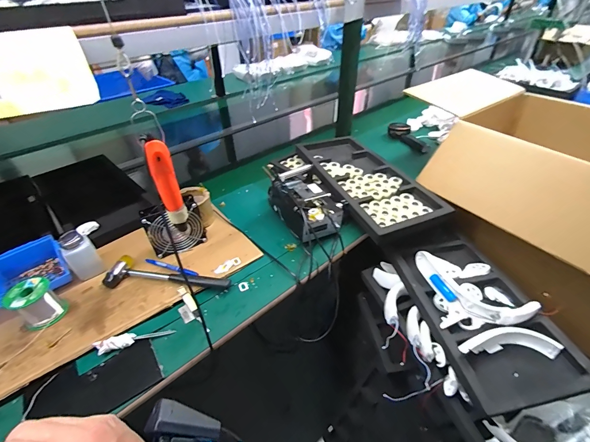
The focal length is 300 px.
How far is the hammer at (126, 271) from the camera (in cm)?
61.9
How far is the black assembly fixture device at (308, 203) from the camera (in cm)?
74.5
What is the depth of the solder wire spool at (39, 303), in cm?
55.1
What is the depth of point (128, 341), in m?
0.521
